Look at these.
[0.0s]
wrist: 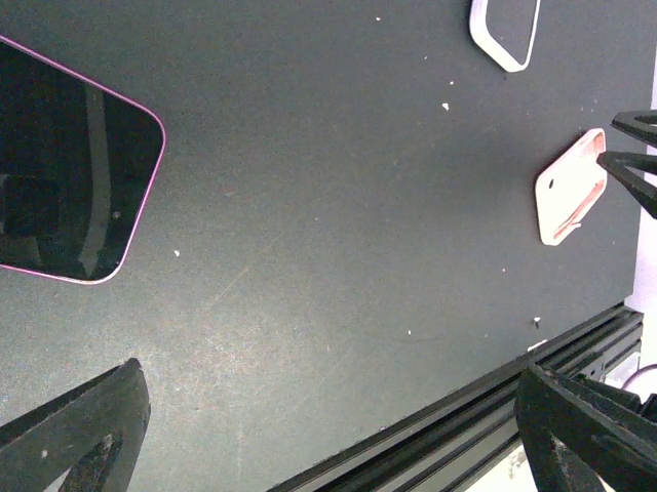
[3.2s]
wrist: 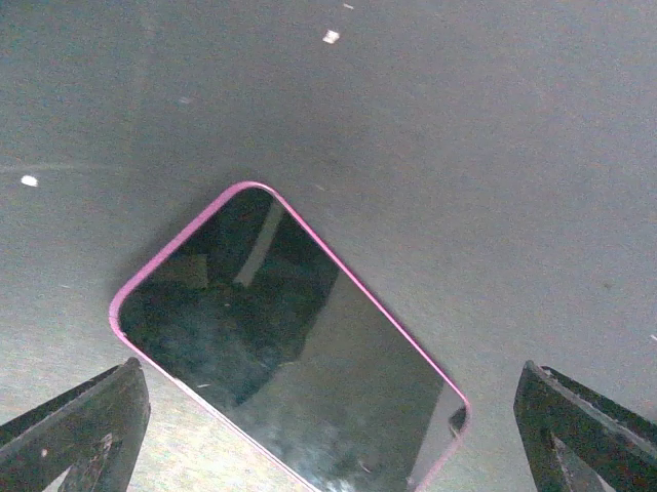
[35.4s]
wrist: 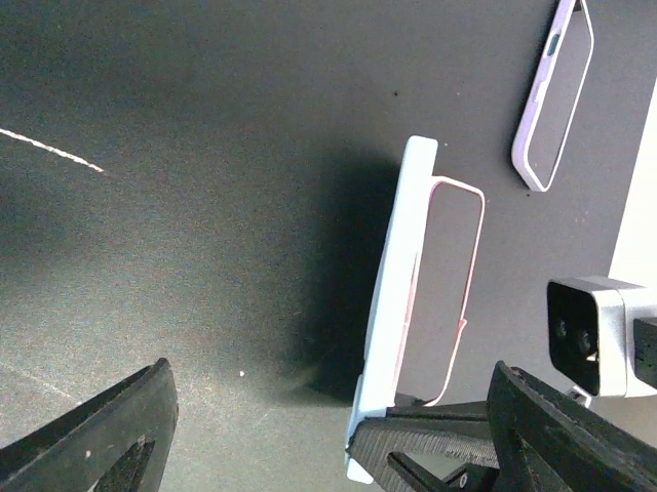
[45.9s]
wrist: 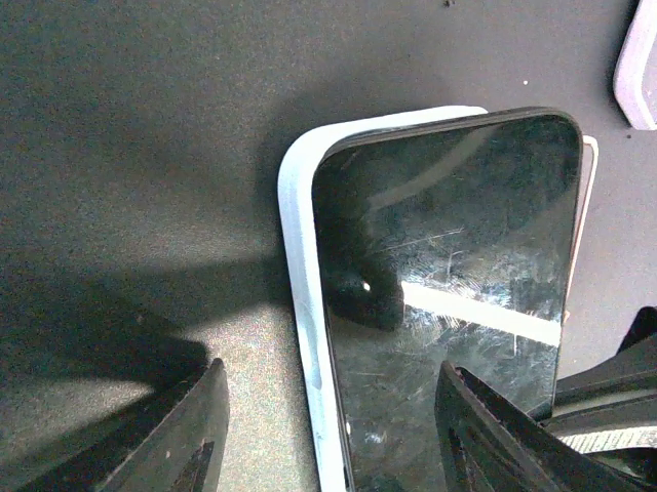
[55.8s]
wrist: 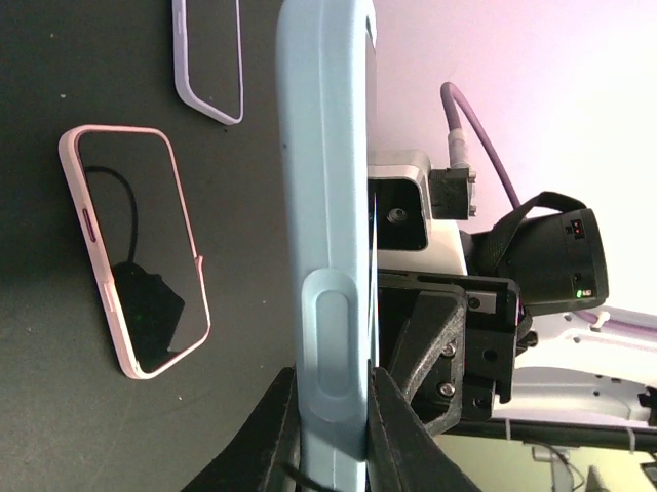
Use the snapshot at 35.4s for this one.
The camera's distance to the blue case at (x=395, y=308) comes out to 15.9 cm.
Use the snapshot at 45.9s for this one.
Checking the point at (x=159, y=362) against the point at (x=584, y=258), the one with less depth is the point at (x=159, y=362).
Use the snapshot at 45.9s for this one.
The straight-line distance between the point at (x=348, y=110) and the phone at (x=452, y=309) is 5.9 cm.
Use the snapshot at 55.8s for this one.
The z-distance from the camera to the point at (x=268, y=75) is 43.4 cm.
